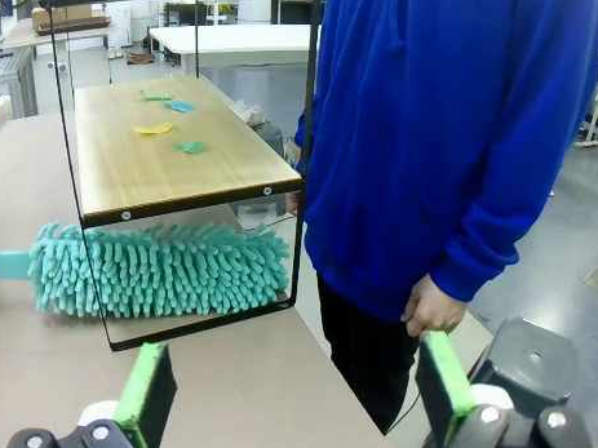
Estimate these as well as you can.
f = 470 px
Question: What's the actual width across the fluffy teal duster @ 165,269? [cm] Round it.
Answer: 10 centimetres

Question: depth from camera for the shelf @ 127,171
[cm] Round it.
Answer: 43 centimetres

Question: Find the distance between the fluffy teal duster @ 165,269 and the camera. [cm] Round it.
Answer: 48 centimetres

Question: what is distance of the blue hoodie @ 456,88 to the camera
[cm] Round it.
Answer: 44 centimetres

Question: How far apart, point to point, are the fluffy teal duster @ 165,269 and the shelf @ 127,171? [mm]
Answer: 112 millimetres

